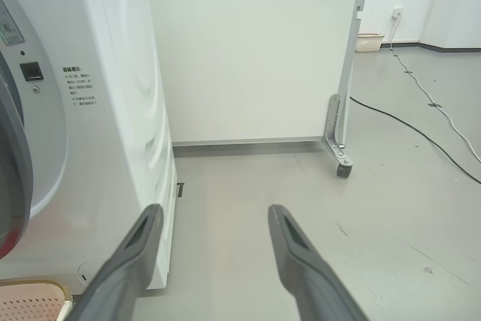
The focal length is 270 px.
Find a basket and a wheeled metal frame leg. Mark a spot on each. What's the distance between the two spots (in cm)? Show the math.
Basket: at (11, 307), depth ~ 47.3 cm
Wheeled metal frame leg: at (330, 142), depth ~ 96.8 cm
Difference in the image plane ~ 88.7 cm
Depth difference = 96.8 - 47.3 = 49.5 cm
Total distance = sqrt(difference in the image plane**2 + depth difference**2) = sqrt(88.7**2 + 49.5**2) = 101.6 cm
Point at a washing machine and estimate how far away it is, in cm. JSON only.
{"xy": [16, 165], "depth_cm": 26.5}
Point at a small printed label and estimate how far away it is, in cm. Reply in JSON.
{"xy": [79, 83], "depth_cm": 30.5}
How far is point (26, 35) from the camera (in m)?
0.288
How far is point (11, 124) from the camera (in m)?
0.245
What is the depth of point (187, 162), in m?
1.024
